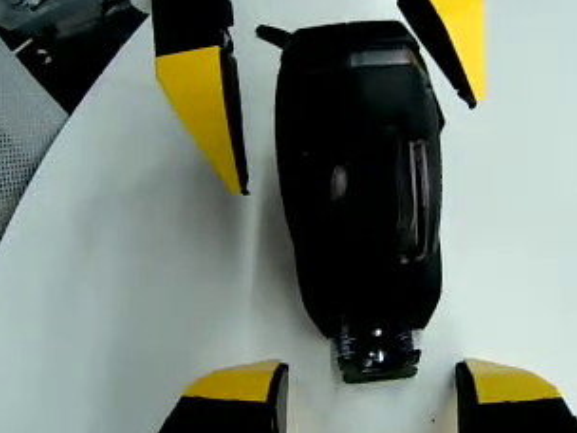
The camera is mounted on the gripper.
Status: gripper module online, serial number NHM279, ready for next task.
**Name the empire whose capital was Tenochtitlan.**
The Aztec Empire

**Given 500 mm, is the surface at column 532, row 84 nearer the camera than that?**
yes

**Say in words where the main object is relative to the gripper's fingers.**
The black object is between the black and yellow gripper fingers.

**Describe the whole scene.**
A glossy black object with a narrower end lies on a white surface with a curved edge. Black and yellow gripper fingers reach in from the top and bottom of the view. Grey mesh and some dark items can be seen past the edge at the upper left.

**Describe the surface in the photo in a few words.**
A white surface with a curved edge

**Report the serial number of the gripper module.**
The gripper module's serial number is NHM279.

**Looking at this photo, would you say the surface at column 38, row 171 is nearer to the camera than the surface at column 166, row 263?**
no

**Looking from the camera, how much further away is the surface at column 456, row 350 than the point near column 357, row 166? (Unit: millimetres)**
28

